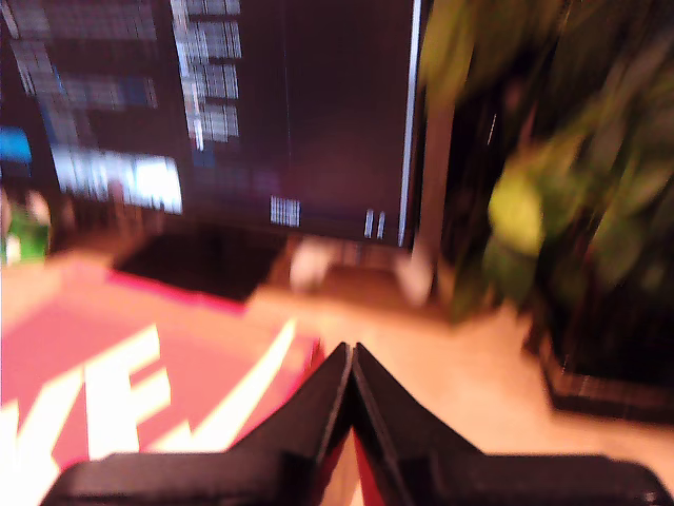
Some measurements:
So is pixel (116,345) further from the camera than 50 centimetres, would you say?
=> no
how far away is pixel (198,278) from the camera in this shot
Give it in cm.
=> approximately 57.4 centimetres
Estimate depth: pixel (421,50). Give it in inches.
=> approximately 12.8 inches
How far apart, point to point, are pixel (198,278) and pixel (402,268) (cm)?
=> approximately 24.4 centimetres
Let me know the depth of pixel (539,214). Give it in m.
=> approximately 0.341 metres
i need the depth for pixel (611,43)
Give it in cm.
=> approximately 35.1 centimetres
